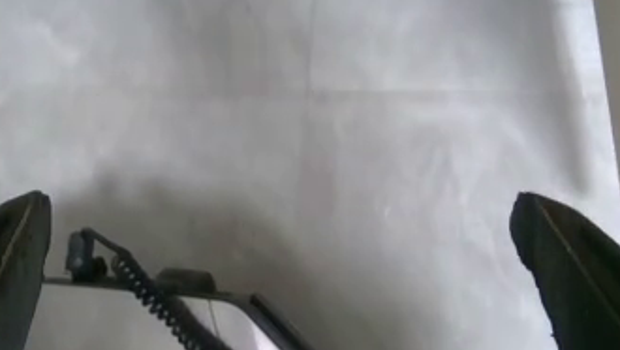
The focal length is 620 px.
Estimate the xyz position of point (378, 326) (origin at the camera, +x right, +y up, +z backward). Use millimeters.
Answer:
(82, -186, -756)

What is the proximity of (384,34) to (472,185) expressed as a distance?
8.32 inches

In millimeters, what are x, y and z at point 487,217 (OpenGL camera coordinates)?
(205, -51, -746)

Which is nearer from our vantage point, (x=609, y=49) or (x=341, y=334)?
(x=609, y=49)

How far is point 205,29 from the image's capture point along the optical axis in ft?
2.673

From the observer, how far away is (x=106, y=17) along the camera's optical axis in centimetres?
83.5

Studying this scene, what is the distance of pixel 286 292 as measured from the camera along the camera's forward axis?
772 mm

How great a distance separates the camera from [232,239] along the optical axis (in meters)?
0.788

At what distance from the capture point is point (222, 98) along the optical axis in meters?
0.804

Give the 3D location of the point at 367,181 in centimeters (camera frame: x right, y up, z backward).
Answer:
(6.7, -0.9, -76.8)

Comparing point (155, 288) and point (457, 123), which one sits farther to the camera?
point (457, 123)

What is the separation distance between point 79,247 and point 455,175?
0.439 m

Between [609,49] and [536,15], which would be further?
[536,15]

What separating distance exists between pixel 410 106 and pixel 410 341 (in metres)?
0.284

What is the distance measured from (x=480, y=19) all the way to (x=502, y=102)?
0.102 m

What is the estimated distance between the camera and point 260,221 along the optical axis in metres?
0.784

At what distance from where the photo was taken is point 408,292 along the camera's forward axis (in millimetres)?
753

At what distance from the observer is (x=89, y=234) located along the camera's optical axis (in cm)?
58.7

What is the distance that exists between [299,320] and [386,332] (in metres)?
0.107

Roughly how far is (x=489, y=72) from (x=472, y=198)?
14.9 centimetres

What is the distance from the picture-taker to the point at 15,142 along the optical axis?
2.772 feet
